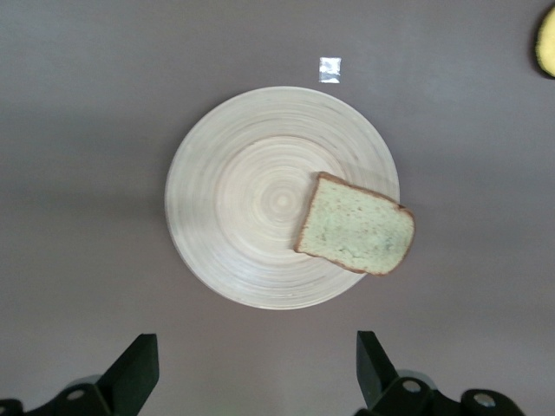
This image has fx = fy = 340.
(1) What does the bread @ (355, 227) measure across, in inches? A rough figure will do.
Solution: approx. 6 in
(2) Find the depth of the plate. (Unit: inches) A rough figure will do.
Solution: approx. 17 in
